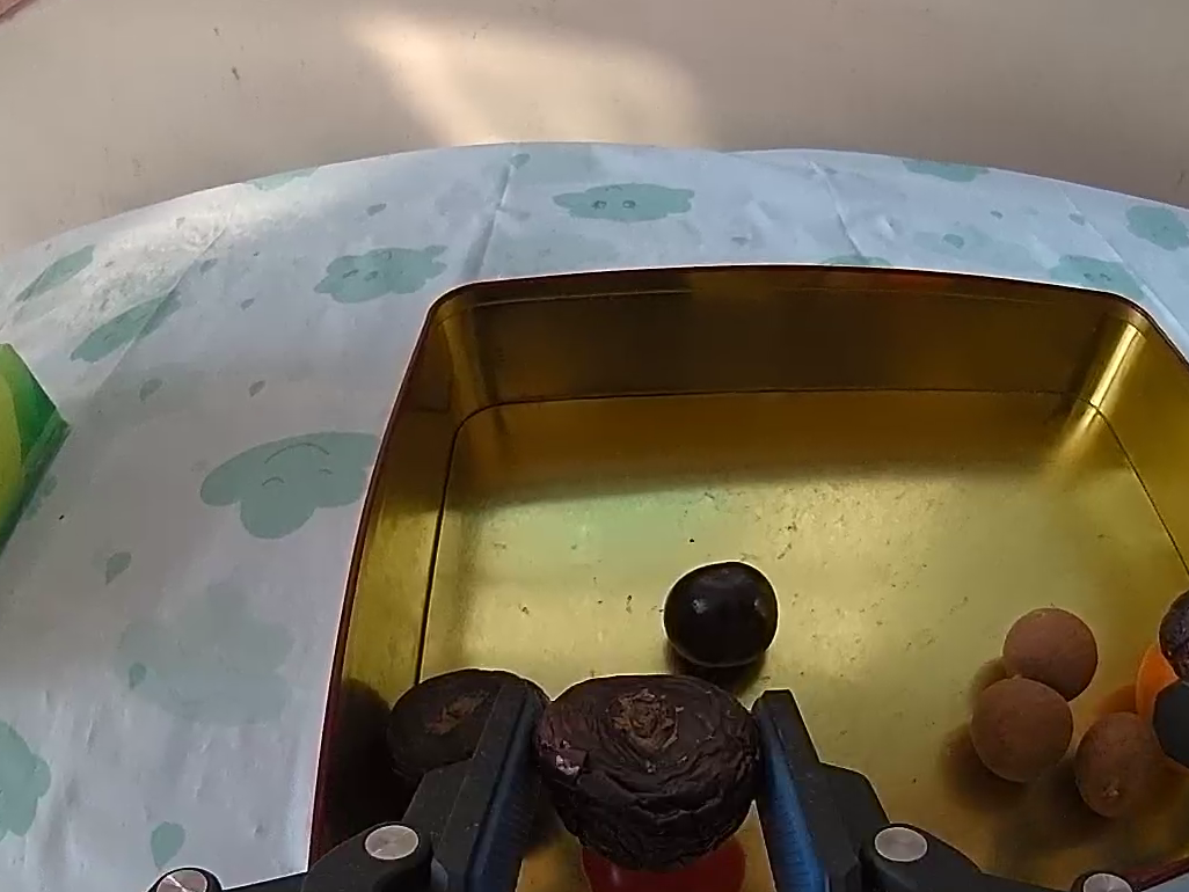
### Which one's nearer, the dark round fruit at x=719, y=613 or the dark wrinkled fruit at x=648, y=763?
dark wrinkled fruit

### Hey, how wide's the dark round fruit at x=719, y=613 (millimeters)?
27

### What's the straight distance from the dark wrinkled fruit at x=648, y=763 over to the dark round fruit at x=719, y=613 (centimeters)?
6.5

